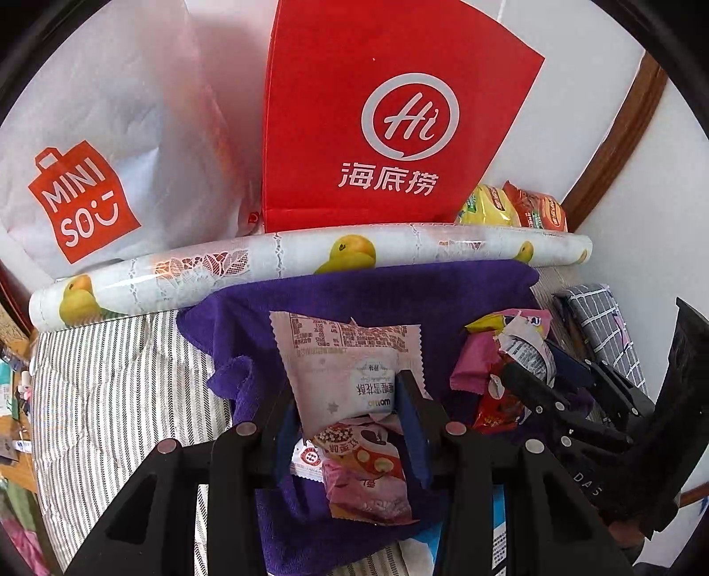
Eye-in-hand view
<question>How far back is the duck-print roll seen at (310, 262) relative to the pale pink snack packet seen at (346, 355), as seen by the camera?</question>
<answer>approximately 10.2 cm</answer>
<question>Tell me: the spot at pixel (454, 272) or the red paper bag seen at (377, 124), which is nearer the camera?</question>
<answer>the red paper bag seen at (377, 124)</answer>
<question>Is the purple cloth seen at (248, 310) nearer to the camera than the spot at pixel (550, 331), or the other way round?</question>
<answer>the purple cloth seen at (248, 310)</answer>
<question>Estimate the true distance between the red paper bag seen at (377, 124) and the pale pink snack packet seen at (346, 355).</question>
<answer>approximately 17.6 cm</answer>
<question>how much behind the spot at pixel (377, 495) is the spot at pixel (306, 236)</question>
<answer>approximately 9.2 cm</answer>
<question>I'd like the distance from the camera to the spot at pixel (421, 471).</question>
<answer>approximately 7.1 cm</answer>
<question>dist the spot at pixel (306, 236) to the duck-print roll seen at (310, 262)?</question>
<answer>approximately 2.1 cm</answer>
